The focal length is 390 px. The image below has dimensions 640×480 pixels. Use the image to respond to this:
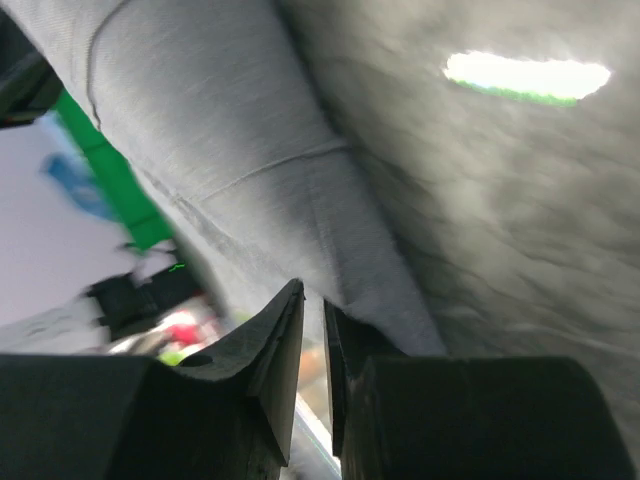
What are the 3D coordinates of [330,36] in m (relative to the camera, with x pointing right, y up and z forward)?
(0.001, 0.044, 0.085)

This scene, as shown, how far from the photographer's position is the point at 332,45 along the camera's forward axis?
86 millimetres

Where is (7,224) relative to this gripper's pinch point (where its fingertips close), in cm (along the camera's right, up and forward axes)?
(-56.6, 4.3, 54.4)

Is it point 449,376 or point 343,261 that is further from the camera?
point 343,261

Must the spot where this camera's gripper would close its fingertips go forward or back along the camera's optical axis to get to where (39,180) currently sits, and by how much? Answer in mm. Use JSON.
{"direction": "forward", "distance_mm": 545}

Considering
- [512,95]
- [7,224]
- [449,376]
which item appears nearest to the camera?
[449,376]

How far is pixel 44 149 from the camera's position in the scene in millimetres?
680

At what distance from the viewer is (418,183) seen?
0.085 m

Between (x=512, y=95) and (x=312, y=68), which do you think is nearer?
(x=512, y=95)

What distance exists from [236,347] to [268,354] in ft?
0.034

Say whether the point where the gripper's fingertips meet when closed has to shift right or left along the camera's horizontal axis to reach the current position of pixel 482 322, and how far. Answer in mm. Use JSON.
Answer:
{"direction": "right", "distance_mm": 41}

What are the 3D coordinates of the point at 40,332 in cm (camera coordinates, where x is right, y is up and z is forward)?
(-35.4, -11.6, 47.9)

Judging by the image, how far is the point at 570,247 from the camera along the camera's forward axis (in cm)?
6.2

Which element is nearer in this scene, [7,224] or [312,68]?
[312,68]

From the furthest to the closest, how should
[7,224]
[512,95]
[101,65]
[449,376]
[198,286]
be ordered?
[7,224] > [198,286] > [101,65] > [512,95] > [449,376]

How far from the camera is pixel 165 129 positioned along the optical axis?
0.108m

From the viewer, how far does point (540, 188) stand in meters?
0.062

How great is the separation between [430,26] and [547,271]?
0.151 ft

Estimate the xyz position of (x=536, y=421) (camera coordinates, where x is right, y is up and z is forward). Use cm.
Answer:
(1.6, -1.4, 3.0)

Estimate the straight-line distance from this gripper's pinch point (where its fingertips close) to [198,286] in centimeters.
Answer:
49.2

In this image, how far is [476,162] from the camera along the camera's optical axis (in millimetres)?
70

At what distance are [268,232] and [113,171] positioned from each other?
516 mm

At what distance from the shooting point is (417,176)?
0.277 feet

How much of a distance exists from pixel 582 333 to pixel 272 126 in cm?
8.0

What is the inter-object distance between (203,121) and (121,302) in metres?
0.516

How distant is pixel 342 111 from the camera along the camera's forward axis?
95mm

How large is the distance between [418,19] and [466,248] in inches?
1.76
